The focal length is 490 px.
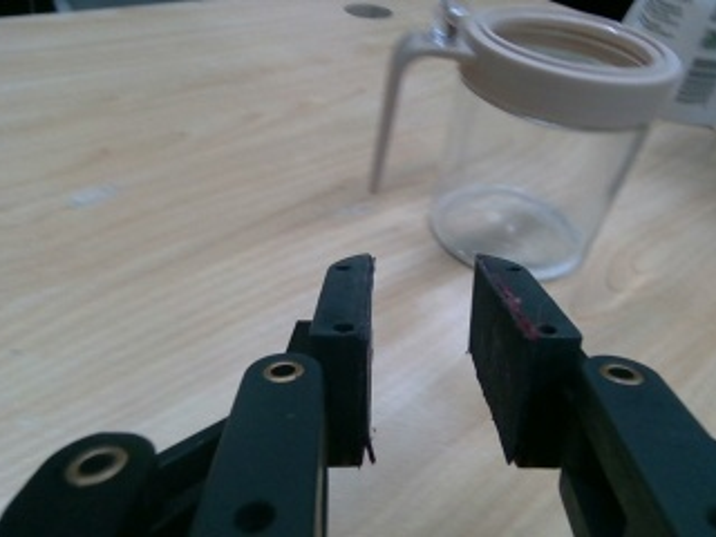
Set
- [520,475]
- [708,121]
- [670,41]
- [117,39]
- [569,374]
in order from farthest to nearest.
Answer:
[117,39] > [708,121] > [670,41] > [520,475] > [569,374]

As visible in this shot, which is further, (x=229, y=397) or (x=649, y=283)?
(x=649, y=283)

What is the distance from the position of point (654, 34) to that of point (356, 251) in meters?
0.28

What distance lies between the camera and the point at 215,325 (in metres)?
0.19

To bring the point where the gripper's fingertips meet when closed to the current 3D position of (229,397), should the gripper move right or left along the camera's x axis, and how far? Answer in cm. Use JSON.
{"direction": "left", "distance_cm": 5.7}

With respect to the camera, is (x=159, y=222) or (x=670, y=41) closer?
(x=159, y=222)

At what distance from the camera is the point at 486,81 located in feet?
0.56

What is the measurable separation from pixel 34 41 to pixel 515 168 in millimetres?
375

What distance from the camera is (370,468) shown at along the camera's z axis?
0.15 meters

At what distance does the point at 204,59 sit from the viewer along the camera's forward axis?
367mm

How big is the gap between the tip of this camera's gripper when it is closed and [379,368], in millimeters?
70

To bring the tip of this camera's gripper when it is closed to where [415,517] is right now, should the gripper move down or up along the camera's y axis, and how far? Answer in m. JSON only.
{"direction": "down", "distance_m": 0.065}

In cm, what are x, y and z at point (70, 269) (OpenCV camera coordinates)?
(-11.7, 0.0, 20.2)

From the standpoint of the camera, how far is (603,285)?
0.22 meters

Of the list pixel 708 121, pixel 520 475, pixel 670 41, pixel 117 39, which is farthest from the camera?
pixel 117 39

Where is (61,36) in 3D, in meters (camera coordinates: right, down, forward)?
(-0.225, -0.176, 0.376)

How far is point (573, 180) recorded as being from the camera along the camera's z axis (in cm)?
18.0

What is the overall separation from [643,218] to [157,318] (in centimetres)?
24.8

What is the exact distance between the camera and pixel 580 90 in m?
0.15

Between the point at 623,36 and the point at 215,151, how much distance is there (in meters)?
0.21

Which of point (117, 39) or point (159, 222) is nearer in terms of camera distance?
point (159, 222)

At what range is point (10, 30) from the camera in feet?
1.24

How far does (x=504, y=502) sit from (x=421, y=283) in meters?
0.09

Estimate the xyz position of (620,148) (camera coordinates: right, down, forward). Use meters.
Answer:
(0.096, -0.044, 0.174)

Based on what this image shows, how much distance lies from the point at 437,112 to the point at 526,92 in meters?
0.18

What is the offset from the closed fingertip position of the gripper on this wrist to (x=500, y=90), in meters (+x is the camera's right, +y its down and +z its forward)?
(0.036, -0.070, 0.054)

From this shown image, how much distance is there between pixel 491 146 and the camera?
0.602ft
